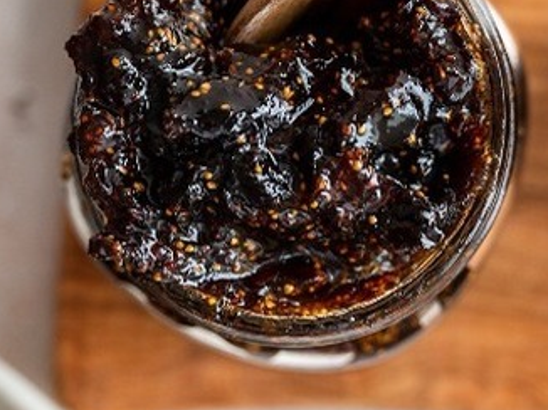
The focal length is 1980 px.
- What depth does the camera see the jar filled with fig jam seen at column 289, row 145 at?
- 0.32 m
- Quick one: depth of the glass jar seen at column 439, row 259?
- 0.33 m
